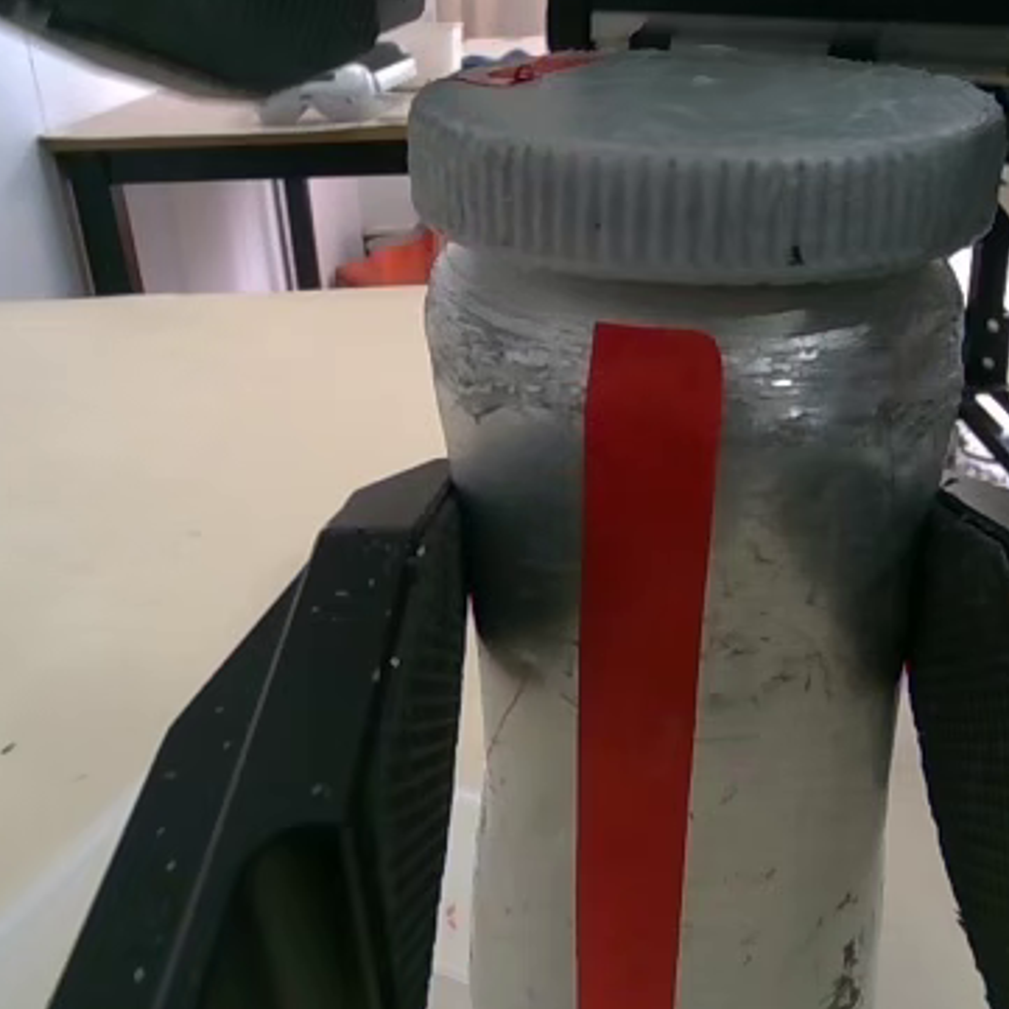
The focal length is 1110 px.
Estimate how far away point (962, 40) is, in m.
0.124
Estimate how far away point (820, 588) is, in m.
0.083
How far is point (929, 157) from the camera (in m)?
0.073
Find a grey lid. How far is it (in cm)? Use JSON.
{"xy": [700, 166], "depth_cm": 6.9}
